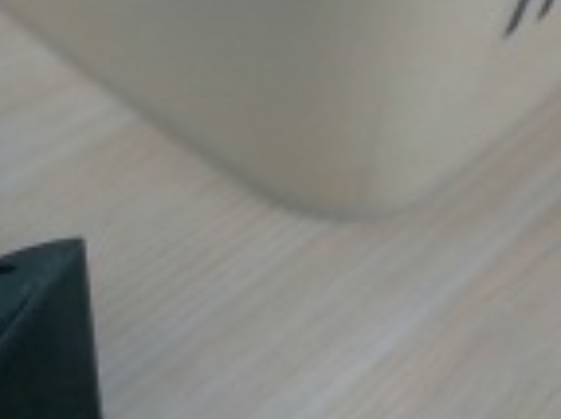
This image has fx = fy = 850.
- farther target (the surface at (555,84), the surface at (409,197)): surface at (555,84)
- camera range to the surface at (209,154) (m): 0.187
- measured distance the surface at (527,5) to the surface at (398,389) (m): 0.077
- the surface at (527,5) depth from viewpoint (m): 0.161
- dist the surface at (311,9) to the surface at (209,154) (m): 0.054
